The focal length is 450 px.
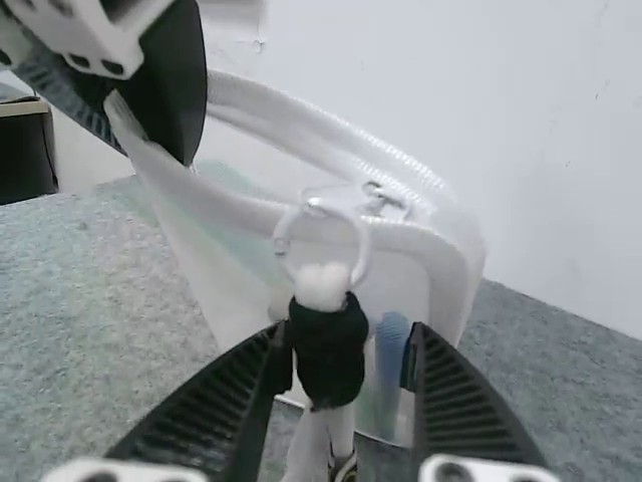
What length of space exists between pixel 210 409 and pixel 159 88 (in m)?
0.081

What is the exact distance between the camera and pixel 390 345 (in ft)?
0.445

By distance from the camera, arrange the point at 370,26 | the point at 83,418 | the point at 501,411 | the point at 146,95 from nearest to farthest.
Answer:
the point at 501,411 → the point at 146,95 → the point at 83,418 → the point at 370,26

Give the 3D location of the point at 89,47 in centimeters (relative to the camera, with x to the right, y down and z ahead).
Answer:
(-5.4, -4.4, 10.3)

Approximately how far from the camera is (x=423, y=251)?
130 millimetres

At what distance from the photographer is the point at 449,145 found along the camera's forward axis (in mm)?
425

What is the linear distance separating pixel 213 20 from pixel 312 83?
0.209 meters

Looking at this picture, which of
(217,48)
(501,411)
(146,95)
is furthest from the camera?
(217,48)

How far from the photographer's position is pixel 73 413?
25.2cm

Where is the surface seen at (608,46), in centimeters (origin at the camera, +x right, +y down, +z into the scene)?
(20.7, -14.4, 33.4)

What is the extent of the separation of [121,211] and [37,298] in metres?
0.144

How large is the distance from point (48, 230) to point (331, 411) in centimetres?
38.9

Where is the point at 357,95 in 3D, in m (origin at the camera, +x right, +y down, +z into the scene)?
(0.031, -0.157, 0.488)

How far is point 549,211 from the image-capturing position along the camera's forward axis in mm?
370

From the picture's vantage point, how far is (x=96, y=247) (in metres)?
0.396

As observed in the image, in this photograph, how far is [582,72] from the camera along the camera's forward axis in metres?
0.347

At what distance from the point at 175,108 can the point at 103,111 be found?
0.026 m

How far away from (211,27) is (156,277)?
42.2cm

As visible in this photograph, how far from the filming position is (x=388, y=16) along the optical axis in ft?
1.479

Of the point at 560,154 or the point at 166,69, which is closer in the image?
the point at 166,69

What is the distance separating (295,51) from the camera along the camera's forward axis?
536 mm

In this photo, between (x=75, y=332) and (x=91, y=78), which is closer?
(x=91, y=78)
